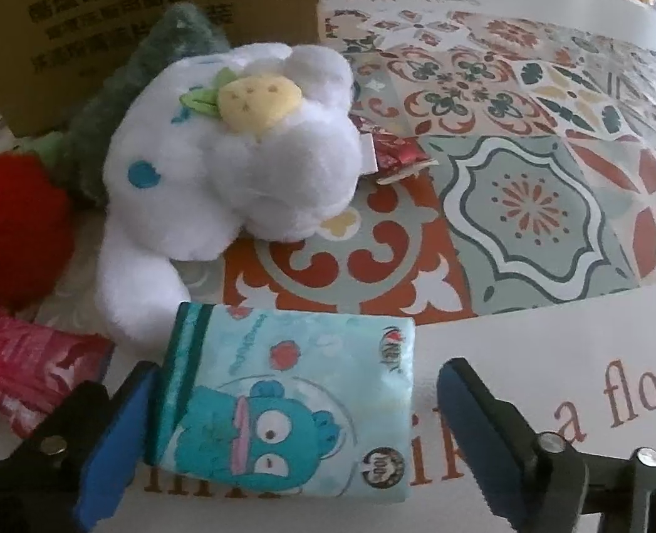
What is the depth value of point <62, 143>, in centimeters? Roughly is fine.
Around 15 centimeters.
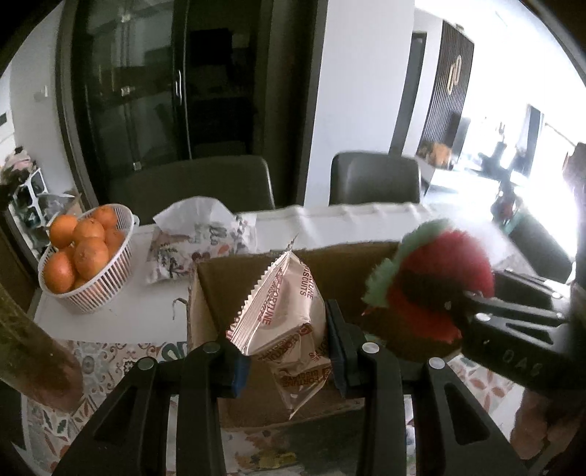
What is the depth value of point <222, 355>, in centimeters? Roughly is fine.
Around 8 centimeters.
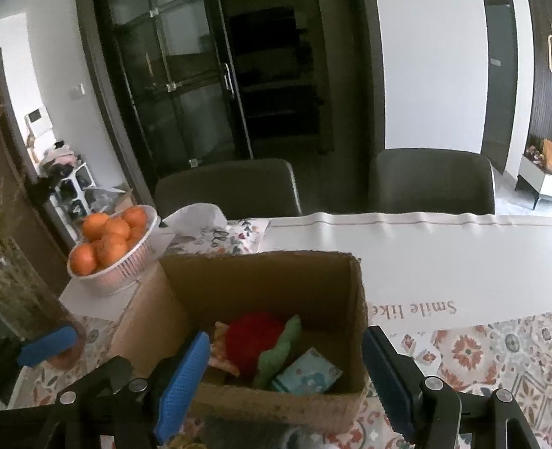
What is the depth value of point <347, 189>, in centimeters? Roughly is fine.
Around 167 centimeters.
